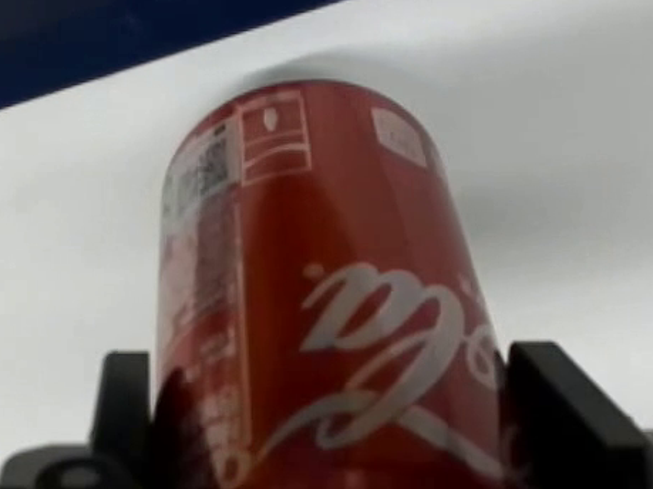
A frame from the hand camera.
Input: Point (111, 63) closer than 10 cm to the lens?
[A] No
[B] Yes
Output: A
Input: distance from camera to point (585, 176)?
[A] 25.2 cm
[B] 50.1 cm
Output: A
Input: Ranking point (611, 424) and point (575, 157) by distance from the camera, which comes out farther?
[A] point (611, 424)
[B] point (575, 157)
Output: B
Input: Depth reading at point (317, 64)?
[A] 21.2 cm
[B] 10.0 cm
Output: A
